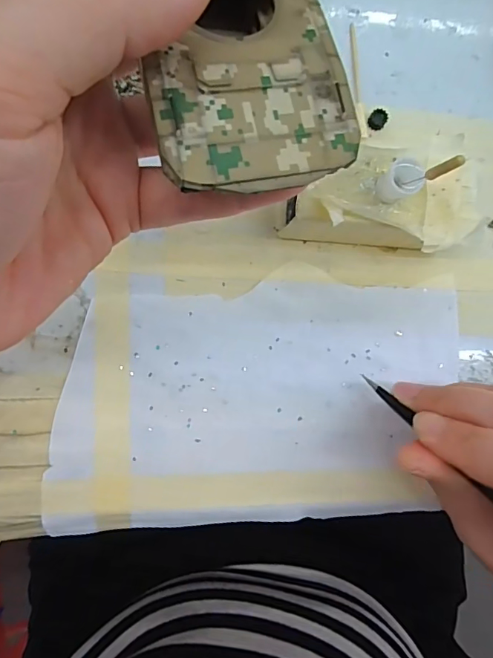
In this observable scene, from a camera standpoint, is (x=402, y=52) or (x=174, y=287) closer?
(x=174, y=287)

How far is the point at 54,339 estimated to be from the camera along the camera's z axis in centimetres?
20.1

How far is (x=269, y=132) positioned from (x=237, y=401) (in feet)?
0.421

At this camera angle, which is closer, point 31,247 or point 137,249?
point 31,247

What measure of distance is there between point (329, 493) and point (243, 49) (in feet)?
0.585

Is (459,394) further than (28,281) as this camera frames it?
Yes

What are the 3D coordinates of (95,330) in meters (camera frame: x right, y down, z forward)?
(-0.067, 0.000, 0.203)

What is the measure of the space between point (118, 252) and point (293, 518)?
0.144 m

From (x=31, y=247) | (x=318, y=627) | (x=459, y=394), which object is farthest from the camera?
(x=318, y=627)

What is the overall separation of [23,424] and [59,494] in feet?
0.110

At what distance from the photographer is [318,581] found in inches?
12.79

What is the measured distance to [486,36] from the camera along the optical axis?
23.8 centimetres

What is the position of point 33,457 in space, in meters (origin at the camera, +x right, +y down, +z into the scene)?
(-0.090, 0.055, 0.194)

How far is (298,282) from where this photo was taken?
0.216m

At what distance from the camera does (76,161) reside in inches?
5.20

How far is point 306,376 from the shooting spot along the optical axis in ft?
0.704

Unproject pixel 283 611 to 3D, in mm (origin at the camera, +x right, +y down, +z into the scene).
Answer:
(23, 174, 282)

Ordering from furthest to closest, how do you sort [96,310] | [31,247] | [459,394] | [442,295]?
[442,295]
[96,310]
[459,394]
[31,247]

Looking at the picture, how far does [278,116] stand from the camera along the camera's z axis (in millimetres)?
111

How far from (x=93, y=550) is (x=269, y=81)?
1.323ft

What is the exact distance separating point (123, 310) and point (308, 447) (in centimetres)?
10.5

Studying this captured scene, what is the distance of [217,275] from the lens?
21.2 centimetres

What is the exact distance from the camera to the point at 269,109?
0.111m
